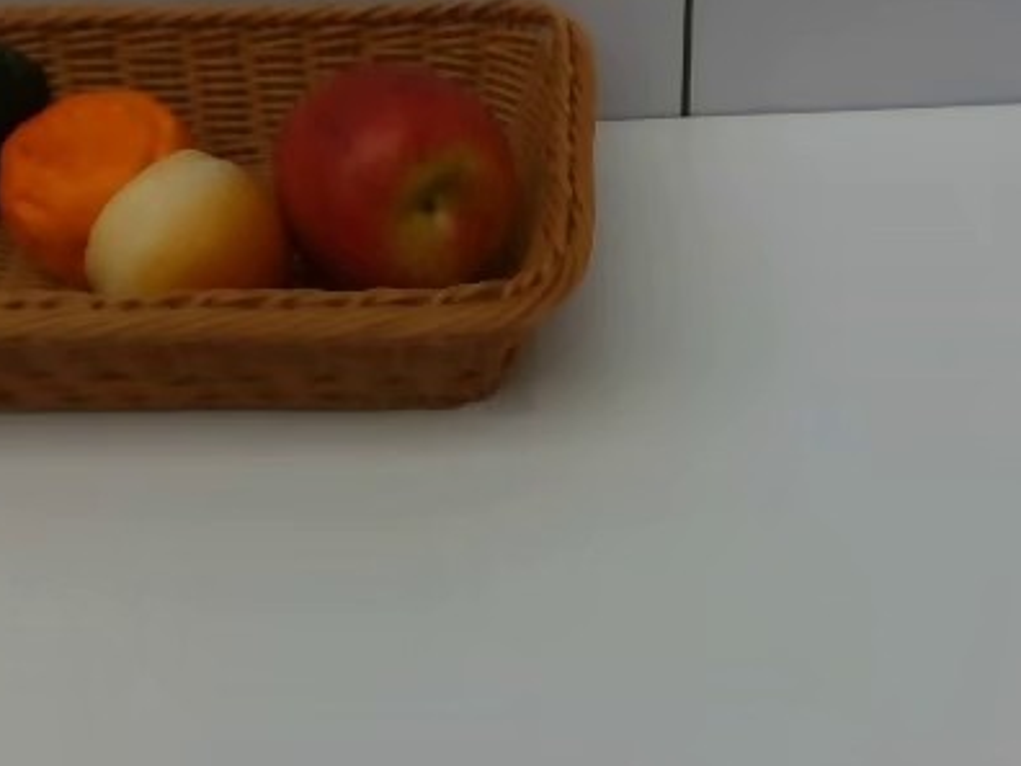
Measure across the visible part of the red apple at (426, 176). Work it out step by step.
Physical size ≈ 8.4 cm
Opposite edges: (277, 176), (516, 176)
Size in pixels = 516 - 277 = 239 px
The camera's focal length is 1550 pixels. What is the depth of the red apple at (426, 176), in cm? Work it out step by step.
Distance = focal length · physical size / size in pixels = 1550 · 8.4 / 239 = 54.5 cm
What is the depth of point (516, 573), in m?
0.507
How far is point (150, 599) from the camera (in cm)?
50.5
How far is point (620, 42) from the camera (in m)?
0.658
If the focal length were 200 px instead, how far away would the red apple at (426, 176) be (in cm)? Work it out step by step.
Distance = focal length · physical size / size in pixels = 200 · 8.4 / 239 = 7.0 cm
